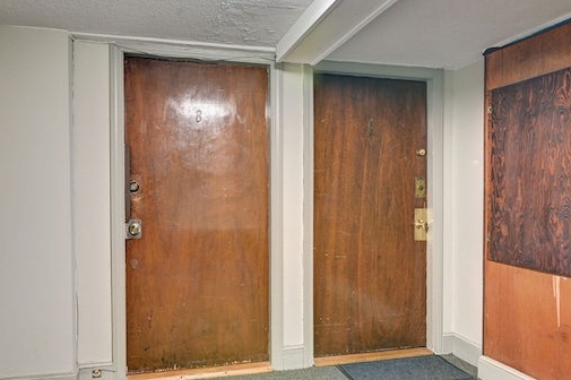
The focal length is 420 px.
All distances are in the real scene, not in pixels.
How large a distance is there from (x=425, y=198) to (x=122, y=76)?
2324 mm

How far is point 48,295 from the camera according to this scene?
2.44 m

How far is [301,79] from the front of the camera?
2.92 meters

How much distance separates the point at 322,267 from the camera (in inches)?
121

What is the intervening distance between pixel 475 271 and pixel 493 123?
104 cm

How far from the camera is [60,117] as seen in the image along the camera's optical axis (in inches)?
96.8

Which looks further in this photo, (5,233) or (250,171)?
(250,171)

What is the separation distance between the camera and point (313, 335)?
3023 mm

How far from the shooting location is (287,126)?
9.52 ft

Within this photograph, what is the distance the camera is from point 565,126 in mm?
2249

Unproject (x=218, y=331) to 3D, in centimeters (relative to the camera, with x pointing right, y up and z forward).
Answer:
(-46, -98, 287)

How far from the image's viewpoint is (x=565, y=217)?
88.2 inches

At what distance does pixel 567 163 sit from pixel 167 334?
258cm

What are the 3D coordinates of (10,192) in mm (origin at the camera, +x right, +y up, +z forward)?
(-1576, -17, 2395)

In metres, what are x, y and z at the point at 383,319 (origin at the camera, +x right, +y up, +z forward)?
(0.75, -0.99, 3.19)

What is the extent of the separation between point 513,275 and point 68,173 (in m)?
2.75

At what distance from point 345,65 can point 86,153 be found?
1819 millimetres

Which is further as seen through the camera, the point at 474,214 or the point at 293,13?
the point at 474,214

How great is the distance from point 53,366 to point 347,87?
265cm

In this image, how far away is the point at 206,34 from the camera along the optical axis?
255cm

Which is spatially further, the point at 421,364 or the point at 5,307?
the point at 421,364
